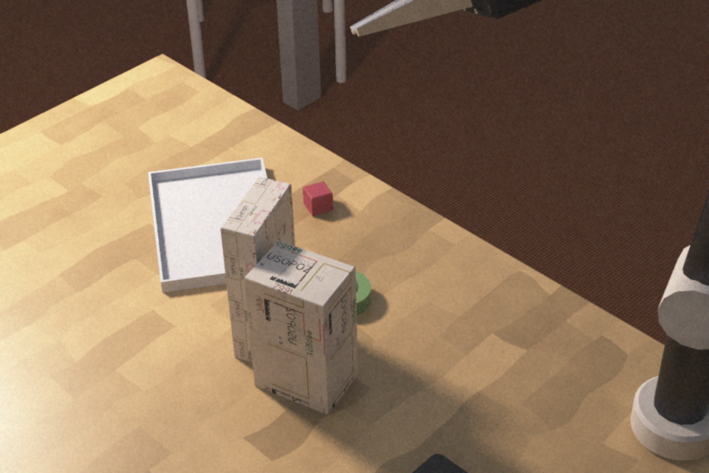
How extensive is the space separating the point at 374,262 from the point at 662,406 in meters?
0.396

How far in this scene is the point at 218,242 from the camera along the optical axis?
1502 millimetres

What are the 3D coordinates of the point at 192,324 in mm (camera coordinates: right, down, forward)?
(-181, 98, 1400)

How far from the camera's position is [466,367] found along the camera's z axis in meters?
1.342

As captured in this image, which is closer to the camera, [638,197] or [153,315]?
[153,315]

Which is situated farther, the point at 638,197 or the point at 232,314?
the point at 638,197

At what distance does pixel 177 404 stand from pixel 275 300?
0.583 feet

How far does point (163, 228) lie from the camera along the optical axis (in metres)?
1.524

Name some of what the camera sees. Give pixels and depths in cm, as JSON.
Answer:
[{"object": "tray", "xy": [196, 219], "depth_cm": 153.7}]

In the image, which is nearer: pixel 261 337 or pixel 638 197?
pixel 261 337

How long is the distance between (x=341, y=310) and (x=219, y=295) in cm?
24.3

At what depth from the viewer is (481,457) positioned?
1247 millimetres

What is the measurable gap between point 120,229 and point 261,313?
0.352 meters

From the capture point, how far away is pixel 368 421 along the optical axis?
128.5 centimetres

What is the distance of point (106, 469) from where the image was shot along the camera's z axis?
124.3 centimetres

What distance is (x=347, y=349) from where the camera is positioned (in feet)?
4.216

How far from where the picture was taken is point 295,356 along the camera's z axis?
49.65 inches

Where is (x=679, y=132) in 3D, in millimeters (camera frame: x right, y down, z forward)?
(834, -266, 3209)
